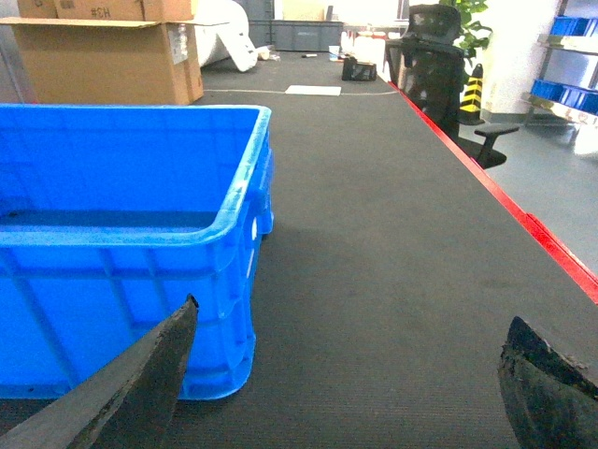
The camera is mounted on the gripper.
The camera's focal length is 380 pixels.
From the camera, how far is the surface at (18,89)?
The distance between the lens and the surface at (18,89) is 1.226 meters.
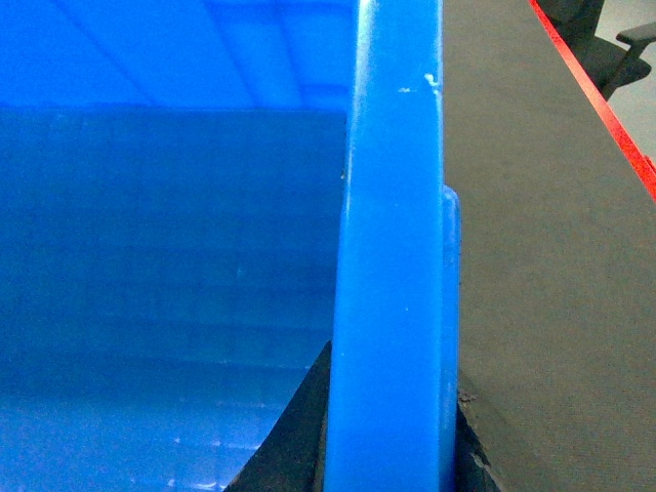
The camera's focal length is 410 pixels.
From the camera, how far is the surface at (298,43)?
The distance between the lens and the surface at (298,43) is 0.187 meters.
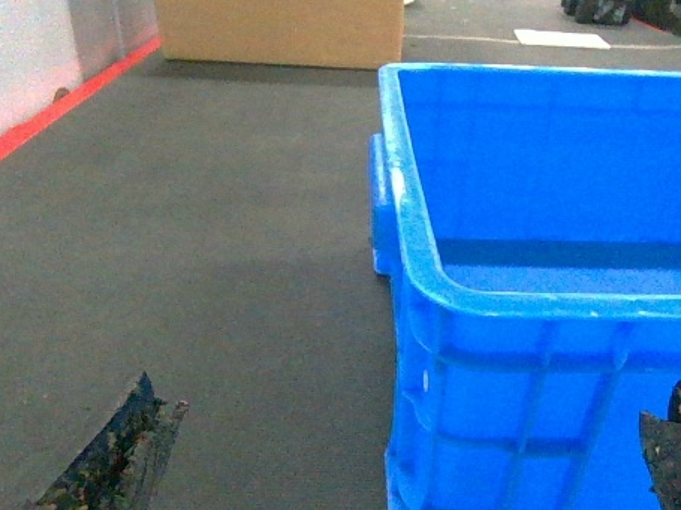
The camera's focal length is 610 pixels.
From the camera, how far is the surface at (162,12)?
The distance between the lens and the surface at (162,12) is 1.101 meters.
